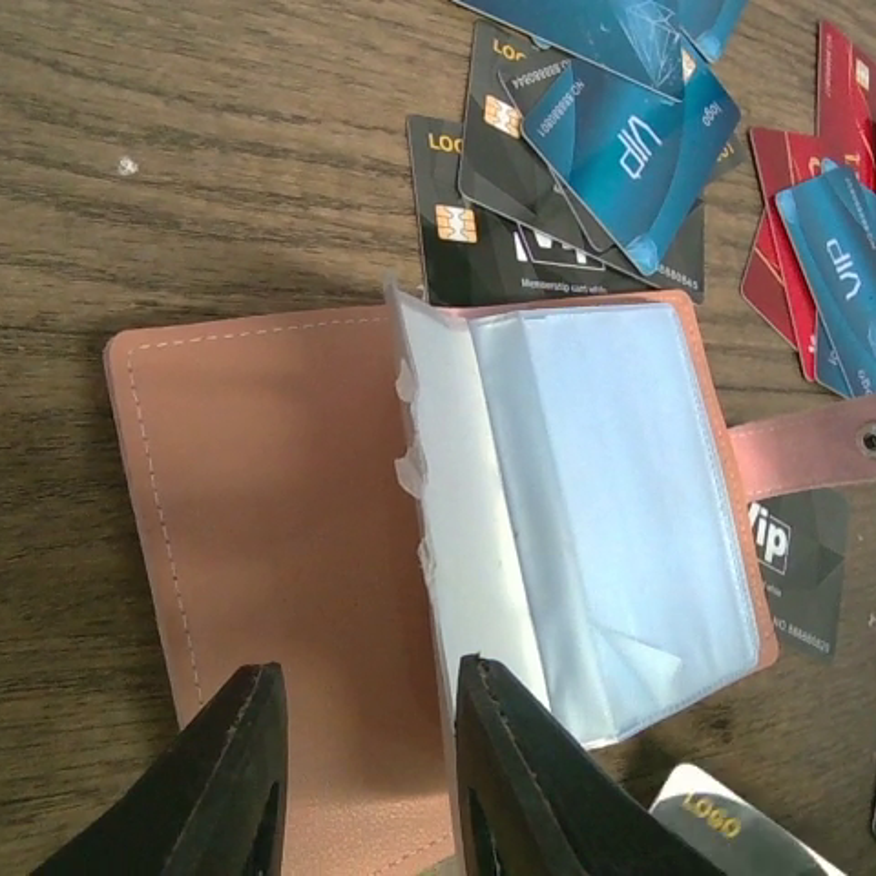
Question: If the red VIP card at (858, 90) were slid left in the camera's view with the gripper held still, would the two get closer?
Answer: yes

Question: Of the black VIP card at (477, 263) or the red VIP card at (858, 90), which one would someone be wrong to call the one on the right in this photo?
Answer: the black VIP card

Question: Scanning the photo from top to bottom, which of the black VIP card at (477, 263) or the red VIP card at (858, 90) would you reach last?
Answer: the black VIP card

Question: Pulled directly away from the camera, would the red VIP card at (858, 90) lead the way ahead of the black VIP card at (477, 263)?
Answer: yes

